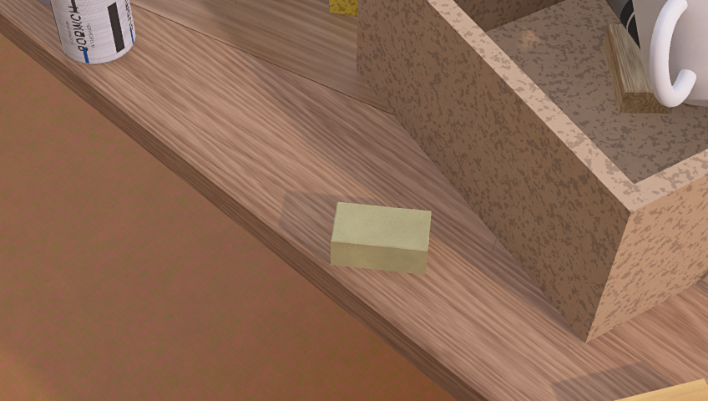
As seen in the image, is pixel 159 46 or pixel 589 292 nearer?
pixel 589 292

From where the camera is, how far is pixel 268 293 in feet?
4.458

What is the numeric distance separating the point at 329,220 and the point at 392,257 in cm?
5.7

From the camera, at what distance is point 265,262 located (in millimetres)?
1390

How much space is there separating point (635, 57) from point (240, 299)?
741mm

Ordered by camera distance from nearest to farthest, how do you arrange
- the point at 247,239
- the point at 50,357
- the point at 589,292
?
the point at 589,292 → the point at 50,357 → the point at 247,239

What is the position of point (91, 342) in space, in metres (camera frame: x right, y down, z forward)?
(-0.323, 0.175, 1.307)

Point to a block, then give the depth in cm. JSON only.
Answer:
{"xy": [380, 238], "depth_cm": 62.9}

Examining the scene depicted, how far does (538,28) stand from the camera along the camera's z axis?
2.569 feet

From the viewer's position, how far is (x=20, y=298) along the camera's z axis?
4.419 ft

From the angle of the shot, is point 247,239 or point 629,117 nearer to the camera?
point 629,117

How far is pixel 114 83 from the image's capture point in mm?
744

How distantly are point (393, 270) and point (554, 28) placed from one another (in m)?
0.252

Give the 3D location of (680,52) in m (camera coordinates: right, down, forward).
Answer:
(0.180, -0.082, 0.588)

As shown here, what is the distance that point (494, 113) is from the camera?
60.2 cm

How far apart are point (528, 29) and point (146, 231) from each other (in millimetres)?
773

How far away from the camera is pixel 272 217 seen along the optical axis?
2.197ft

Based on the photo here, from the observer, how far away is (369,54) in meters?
0.723
